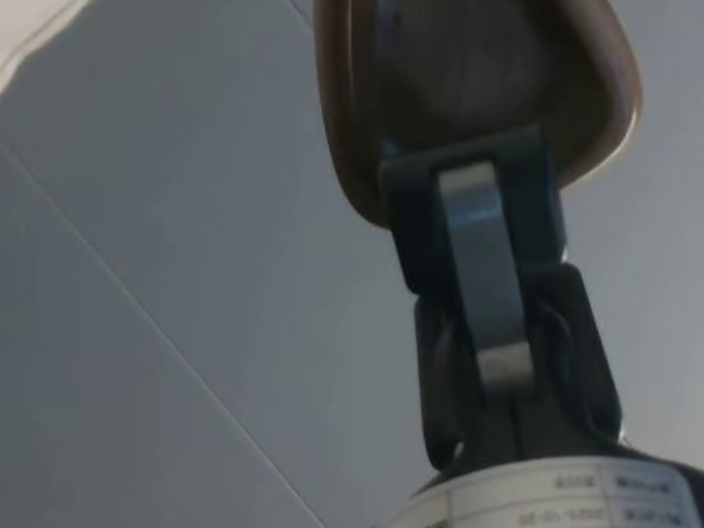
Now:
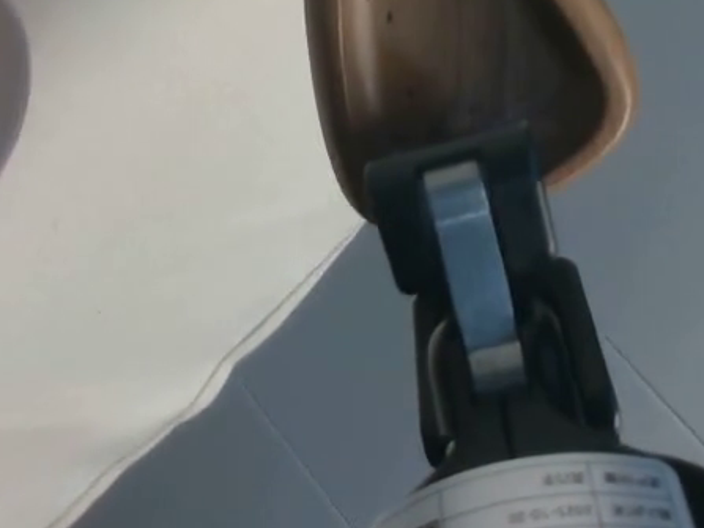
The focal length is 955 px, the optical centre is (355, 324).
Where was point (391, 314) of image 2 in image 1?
[127, 22]
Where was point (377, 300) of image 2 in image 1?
[111, 6]
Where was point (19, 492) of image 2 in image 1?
out of view
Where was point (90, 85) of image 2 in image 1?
out of view
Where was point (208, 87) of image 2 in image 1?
out of view
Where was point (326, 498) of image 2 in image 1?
[61, 209]
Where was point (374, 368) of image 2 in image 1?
[109, 78]
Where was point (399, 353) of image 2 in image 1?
[136, 64]
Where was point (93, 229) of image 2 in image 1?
out of view
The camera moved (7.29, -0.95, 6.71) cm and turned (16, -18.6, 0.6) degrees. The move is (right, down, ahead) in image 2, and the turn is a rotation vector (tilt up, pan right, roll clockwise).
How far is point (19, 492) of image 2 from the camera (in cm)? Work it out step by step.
Match in image 1: out of view, so can't triangulate
Estimated depth ~ 52.2 cm
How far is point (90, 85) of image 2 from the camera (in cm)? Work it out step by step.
Match in image 1: out of view, so can't triangulate
Estimated depth ~ 30.7 cm
